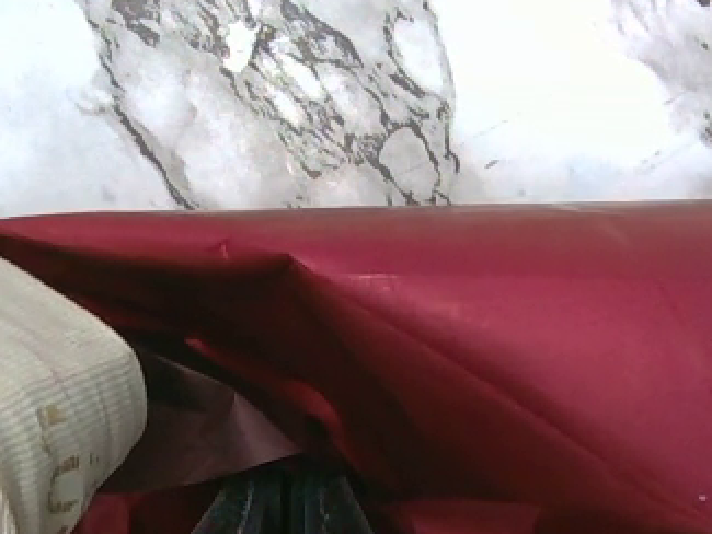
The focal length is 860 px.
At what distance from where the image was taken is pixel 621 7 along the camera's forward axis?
0.498 ft

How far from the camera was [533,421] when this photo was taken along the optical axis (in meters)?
0.100

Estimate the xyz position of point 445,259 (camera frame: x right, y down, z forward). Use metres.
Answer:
(0.011, -0.001, 0.104)

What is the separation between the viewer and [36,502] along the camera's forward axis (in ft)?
0.337

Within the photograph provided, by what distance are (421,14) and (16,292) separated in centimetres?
8.2

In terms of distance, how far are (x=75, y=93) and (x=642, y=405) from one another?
0.362ft

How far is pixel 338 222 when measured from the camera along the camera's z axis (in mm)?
111

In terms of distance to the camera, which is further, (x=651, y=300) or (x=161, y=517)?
(x=161, y=517)

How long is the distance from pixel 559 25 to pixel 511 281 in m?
0.068

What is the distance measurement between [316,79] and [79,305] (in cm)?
6.0

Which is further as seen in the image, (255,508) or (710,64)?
(710,64)

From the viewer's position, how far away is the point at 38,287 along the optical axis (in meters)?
0.118

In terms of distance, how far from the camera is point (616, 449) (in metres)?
0.095

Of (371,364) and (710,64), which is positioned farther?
(710,64)

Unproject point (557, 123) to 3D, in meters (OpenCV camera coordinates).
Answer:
(0.035, -0.024, 0.153)

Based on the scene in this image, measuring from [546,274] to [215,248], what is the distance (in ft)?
0.134

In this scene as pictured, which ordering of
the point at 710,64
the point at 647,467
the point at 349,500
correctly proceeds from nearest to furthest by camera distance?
the point at 647,467, the point at 349,500, the point at 710,64

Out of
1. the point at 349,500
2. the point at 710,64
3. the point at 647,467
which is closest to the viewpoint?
the point at 647,467

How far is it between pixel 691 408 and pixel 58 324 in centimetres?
7.9

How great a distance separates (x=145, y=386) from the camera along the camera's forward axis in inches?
4.87

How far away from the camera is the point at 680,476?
9.3cm

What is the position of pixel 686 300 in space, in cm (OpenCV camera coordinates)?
(3.7, 0.4, 9.7)

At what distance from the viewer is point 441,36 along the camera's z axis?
6.00 inches
